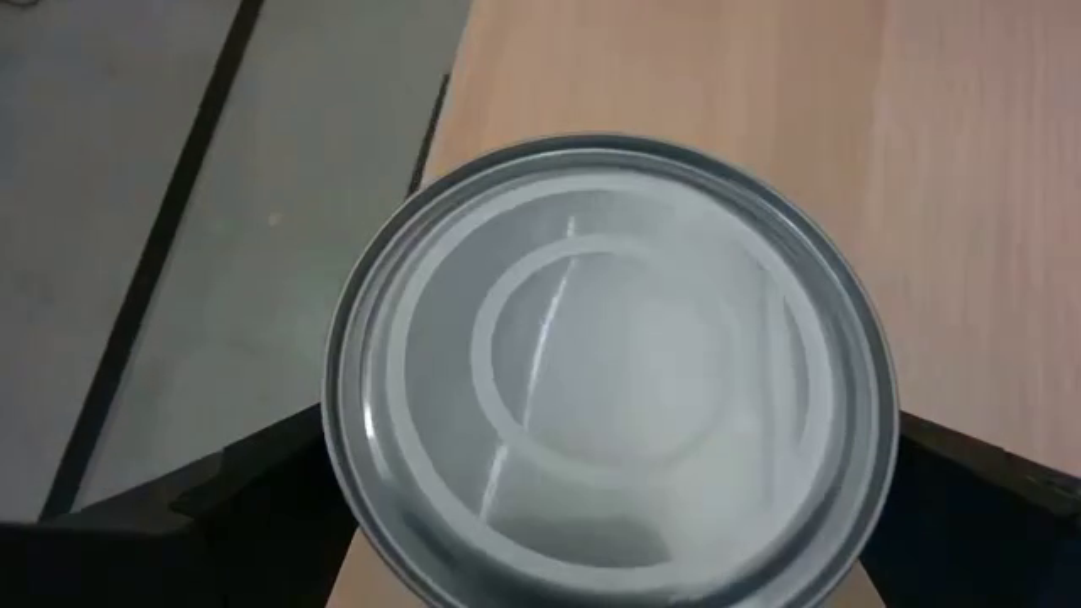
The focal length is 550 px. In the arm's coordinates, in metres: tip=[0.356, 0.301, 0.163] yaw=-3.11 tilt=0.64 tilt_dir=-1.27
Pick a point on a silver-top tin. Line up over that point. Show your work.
Silver-top tin: pixel (612, 375)
Going straight down, the gripper lands at: (596, 404)
Gap right in the image ≈ 0.005 m
Gap up in the image ≈ 0.002 m
Image right, in the arm's axes = (cos(yaw), sin(yaw)) = (cos(-3.11), sin(-3.11)) = (-1.000, -0.032)
Image up, in the arm's axes = (-sin(yaw), cos(yaw)) = (0.032, -1.000)
Move = gap right × image right + gap up × image up = 0.005 × (-1.000, -0.032) + 0.002 × (0.032, -1.000) = (-0.005, -0.002) m
Target = tip + move = (0.356, 0.301) + (-0.005, -0.002) = (0.351, 0.299) m
Length of the move = √((-0.005)² + (-0.002)²) = 0.005 m
Lined up before moving (within 0.02 m)? 0.005 < 0.02, so yes
